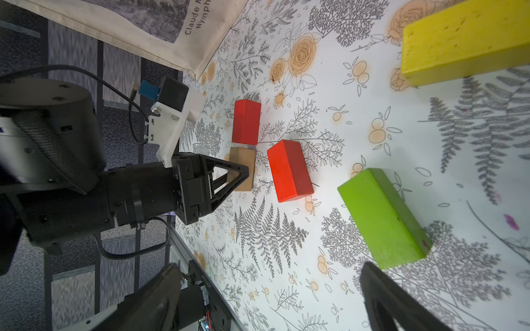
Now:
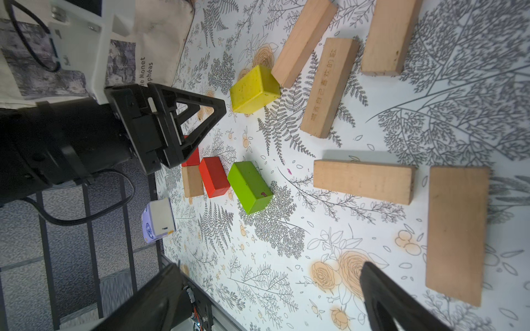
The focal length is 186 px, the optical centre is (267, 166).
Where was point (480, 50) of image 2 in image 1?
out of view
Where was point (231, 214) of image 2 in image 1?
[303, 232]
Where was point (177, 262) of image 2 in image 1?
[191, 246]
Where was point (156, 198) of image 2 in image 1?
hidden
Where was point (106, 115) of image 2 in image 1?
moved
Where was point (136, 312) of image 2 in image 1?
on the gripper
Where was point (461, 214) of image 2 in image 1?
out of view
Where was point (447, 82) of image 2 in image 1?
out of view
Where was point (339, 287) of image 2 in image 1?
out of view
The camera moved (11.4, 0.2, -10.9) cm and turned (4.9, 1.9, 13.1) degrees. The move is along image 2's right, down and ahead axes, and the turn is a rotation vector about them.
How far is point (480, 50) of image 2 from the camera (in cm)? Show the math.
Match in image 1: out of view, so can't triangulate
Estimated depth ≈ 10.7 cm
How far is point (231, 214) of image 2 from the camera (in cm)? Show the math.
Match in image 1: (303, 232)
Lens distortion: small
Corrected for the turn = (303, 232) rotated by (-4.9, -1.9, -13.1) degrees = (314, 240)
Parallax in x = 314 − 231 = 83 px
Pixels from centre = 314 − 267 = 47 px
Depth = (focal length × move right − pixels from centre × move ahead) / parallax = (186 × 11.4 − 47 × (-10.9)) / 83 = (2120.4 − (-512.3)) / 83 = 2632.7 / 83 = 31.7 cm
